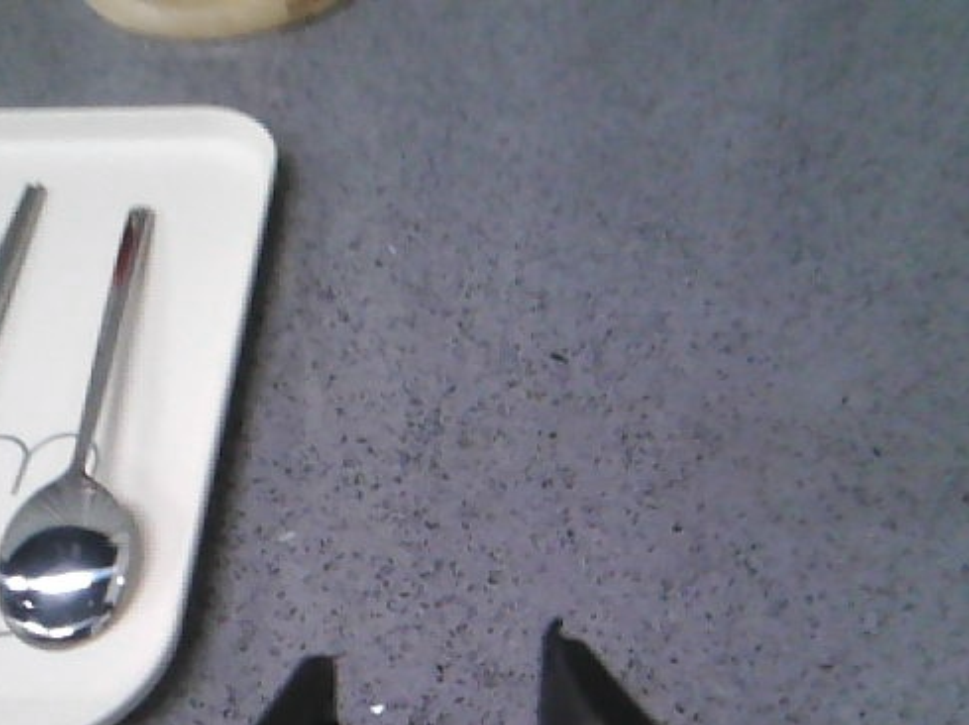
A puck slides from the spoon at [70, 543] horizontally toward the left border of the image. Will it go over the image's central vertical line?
No

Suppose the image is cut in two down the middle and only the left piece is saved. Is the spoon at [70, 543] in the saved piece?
Yes

